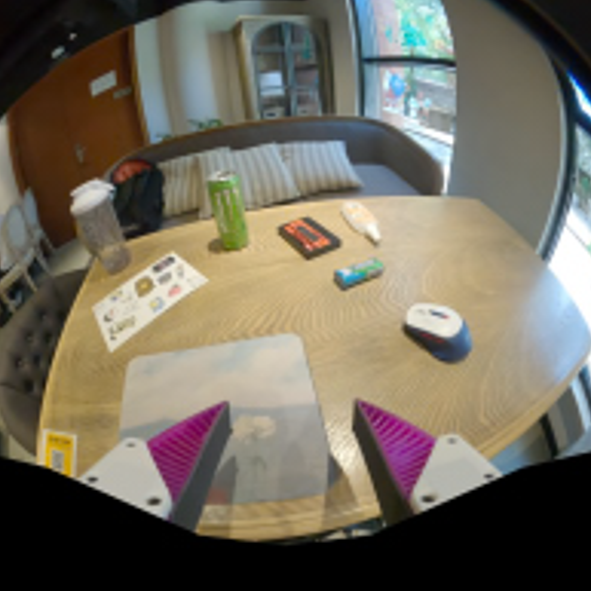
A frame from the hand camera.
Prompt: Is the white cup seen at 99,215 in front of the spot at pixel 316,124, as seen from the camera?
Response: Yep

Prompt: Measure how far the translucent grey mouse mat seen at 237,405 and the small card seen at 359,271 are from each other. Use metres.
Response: About 0.271 m, straight-line.

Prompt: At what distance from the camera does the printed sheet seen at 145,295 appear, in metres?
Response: That's 0.437 m.

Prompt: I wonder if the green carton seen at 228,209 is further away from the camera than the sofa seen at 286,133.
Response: Nope

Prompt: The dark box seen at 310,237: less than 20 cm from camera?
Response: Nope

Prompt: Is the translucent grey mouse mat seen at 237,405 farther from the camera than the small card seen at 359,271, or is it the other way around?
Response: The small card is the farther one.

